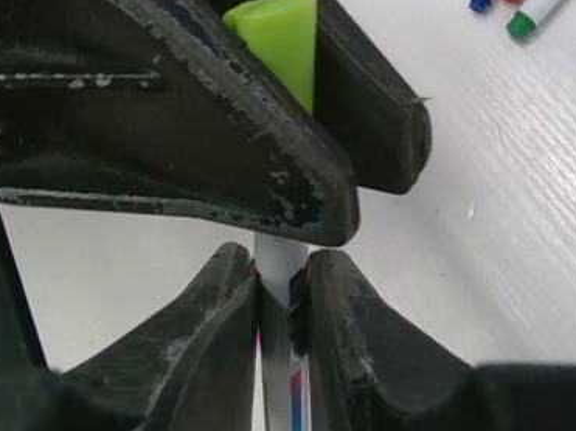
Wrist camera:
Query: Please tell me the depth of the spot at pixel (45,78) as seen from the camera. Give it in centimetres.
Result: 11.2 cm
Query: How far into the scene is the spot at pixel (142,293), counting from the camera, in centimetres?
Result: 32.9 cm
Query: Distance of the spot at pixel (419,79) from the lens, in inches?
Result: 11.2 in
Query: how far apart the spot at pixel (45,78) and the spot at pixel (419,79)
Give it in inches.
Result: 8.0 in
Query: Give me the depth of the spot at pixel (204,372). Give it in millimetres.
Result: 81 mm
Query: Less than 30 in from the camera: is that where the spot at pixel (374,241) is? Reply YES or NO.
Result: YES
